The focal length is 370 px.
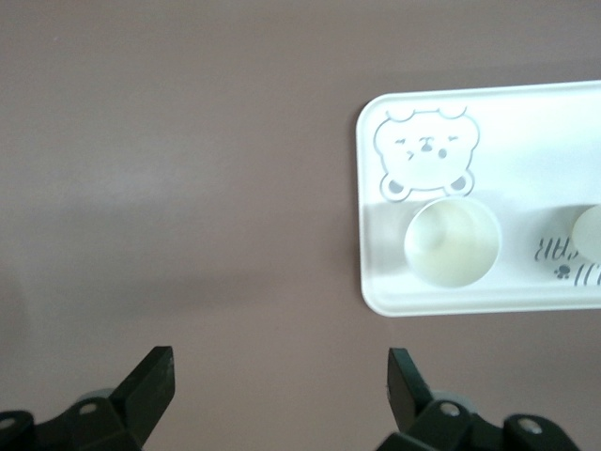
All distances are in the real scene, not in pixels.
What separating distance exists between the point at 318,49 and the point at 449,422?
343mm

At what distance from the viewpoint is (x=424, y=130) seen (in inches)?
14.04

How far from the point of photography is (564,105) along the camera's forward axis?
0.347 metres

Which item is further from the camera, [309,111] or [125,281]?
[125,281]

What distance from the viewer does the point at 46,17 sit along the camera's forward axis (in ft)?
1.182

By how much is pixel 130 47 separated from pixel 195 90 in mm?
77

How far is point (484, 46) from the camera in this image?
0.345 m

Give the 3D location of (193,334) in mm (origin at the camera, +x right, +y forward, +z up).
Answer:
(-122, 404, -116)

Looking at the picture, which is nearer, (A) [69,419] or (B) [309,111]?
(A) [69,419]

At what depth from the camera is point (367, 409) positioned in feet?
1.336

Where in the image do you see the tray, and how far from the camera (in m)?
[526, 123], 0.352 m

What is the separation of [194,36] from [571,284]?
0.458m

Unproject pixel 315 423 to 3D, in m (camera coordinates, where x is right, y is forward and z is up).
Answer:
(0.014, 0.413, -0.221)

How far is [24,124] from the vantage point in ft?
1.239

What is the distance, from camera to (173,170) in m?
0.377

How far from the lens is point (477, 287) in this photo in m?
0.378

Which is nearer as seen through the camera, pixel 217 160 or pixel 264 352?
pixel 217 160

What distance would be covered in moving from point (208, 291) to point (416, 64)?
315 millimetres
